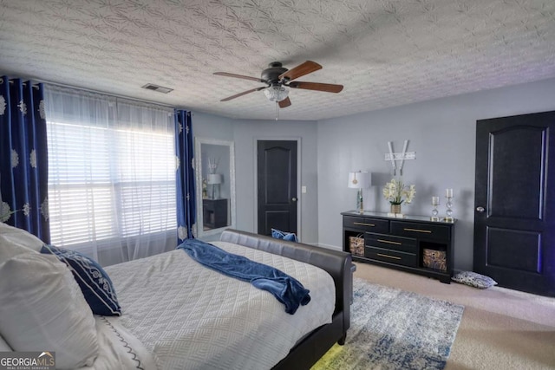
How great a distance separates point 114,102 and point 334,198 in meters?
3.74

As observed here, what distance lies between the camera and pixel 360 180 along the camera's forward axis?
411cm

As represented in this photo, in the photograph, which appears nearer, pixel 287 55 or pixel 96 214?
pixel 287 55

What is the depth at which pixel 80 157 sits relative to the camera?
3104mm

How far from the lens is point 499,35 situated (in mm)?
1967

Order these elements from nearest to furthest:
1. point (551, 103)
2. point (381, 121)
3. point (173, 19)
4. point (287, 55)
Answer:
point (173, 19)
point (287, 55)
point (551, 103)
point (381, 121)

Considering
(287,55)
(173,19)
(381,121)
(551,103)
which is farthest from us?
(381,121)

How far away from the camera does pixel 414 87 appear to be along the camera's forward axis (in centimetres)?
317

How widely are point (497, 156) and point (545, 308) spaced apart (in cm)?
171

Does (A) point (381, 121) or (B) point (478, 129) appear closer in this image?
(B) point (478, 129)

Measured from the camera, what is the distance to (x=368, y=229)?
394 cm

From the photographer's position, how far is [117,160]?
3.41 m

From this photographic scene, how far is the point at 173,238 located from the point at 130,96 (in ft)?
6.83

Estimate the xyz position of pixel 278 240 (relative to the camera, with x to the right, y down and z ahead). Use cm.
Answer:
(1, 56, 262)

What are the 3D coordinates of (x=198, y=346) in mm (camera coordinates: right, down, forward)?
(-377, 766, 1244)

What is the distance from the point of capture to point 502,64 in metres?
2.51

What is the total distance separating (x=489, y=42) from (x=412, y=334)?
97.6 inches

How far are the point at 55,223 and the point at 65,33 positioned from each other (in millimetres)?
2076

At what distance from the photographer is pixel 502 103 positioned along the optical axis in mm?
3236

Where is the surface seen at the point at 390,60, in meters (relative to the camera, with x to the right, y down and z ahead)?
(1.04, -1.14, 2.40)

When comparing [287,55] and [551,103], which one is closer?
[287,55]

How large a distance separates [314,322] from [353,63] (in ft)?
7.34

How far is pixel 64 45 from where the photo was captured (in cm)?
205
